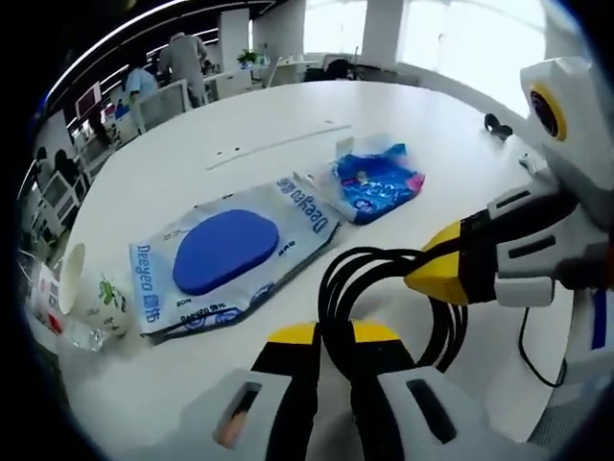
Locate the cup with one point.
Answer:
(91, 293)

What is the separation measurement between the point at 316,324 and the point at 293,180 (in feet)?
0.549

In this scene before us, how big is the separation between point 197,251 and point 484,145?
2.448 feet

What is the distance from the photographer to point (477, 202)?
25.3 cm

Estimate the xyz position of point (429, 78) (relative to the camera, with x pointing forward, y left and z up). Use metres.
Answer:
(1.631, -1.214, 1.890)

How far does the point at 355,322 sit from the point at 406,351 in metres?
0.034

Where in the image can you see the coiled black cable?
(384, 288)

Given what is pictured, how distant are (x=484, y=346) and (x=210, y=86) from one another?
10.056ft

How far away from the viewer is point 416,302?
158 mm

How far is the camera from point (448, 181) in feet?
0.916

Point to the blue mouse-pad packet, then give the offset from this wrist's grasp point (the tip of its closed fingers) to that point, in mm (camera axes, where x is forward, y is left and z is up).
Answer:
(230, 254), offset (40, 82, 35)

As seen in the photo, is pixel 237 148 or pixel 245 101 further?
pixel 245 101

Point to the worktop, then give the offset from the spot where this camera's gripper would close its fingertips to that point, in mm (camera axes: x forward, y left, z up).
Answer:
(192, 154), offset (183, 258, 212)

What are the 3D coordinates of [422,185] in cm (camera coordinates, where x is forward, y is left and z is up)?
(26.2, -13.6, 7.4)

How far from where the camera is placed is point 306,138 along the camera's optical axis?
33.0 centimetres

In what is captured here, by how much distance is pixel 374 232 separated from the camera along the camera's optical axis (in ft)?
0.667

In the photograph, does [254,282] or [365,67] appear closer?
[254,282]

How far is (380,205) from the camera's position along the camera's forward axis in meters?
0.216

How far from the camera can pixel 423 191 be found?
253 mm

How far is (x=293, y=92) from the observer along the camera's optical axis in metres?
0.593
